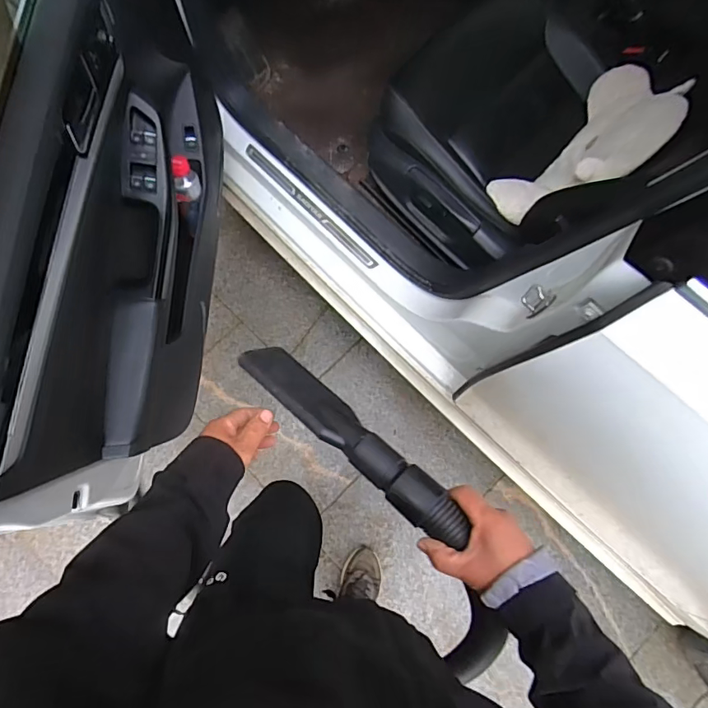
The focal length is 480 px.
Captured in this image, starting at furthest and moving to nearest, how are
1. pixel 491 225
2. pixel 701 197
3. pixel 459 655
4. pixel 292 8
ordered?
pixel 292 8 > pixel 491 225 > pixel 459 655 > pixel 701 197

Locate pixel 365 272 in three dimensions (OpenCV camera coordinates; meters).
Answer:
(0.028, -0.207, 1.260)

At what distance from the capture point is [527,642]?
43.1 centimetres

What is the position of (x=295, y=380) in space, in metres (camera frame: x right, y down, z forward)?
(-0.074, 0.035, 0.603)

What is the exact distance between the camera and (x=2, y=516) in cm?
52.6

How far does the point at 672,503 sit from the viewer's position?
0.843 m

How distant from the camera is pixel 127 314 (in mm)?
764

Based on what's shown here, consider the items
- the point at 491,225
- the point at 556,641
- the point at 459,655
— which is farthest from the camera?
the point at 491,225

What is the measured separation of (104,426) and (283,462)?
0.793 m

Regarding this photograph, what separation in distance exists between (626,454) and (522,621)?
1.805ft

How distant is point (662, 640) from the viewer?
132.3 cm

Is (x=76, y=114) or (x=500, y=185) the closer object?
(x=76, y=114)

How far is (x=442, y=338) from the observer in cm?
121.0

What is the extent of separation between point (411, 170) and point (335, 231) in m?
0.242

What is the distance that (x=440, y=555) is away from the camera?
491 mm

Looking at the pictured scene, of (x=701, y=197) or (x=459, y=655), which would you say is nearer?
(x=701, y=197)

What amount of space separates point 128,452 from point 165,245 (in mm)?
352

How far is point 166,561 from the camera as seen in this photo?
1.401 ft

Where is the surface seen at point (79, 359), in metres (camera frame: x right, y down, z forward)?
(-0.380, 0.008, 0.661)

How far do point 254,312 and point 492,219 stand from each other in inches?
31.62

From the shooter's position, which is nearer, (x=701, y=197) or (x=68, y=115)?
(x=701, y=197)

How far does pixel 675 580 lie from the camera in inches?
37.41

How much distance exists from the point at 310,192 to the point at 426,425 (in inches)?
29.54
